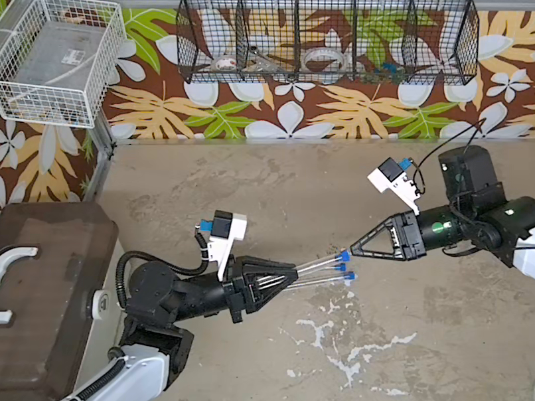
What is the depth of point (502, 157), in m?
1.218
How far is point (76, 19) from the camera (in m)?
0.955
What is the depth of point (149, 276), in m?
0.614
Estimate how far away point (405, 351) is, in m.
0.901
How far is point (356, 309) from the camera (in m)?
0.945
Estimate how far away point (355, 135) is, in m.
1.264
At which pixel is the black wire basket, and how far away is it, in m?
(239, 30), 0.987 m
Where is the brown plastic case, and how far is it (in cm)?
(16, 329), 71.6 cm
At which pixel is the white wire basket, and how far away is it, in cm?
(52, 60), 87.2 cm
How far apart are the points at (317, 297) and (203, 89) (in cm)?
55.8
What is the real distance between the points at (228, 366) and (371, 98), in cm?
67.9
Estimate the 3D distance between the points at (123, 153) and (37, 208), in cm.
29.0
